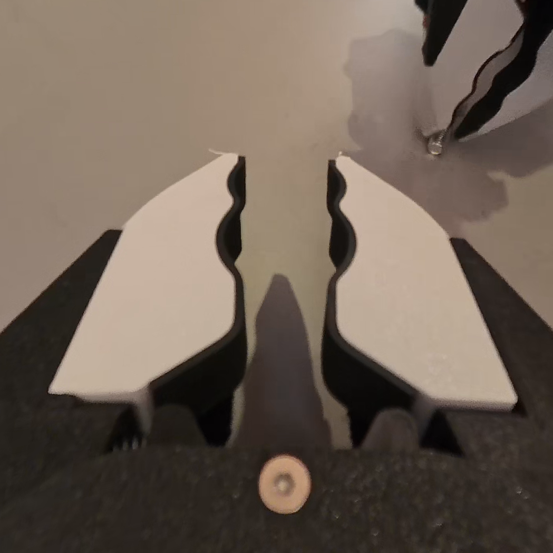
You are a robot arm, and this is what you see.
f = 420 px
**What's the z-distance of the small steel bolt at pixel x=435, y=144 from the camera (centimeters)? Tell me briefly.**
I'd estimate 22.6 cm.

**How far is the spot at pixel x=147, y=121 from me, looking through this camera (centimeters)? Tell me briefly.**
About 20.3 cm.

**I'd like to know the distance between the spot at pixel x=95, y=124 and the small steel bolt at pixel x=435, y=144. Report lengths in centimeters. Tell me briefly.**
That's roughly 18.0 cm.

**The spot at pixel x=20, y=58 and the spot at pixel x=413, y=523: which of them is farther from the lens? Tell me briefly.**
Looks like the spot at pixel x=20, y=58.

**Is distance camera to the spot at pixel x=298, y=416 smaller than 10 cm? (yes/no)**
No

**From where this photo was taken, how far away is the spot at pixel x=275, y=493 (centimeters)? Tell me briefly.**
The spot at pixel x=275, y=493 sits about 5.8 cm away.

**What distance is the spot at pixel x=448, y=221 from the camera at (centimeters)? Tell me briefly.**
I'd estimate 21.6 cm.

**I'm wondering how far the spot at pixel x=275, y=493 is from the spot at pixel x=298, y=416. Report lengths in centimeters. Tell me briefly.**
About 12.1 cm, straight-line.

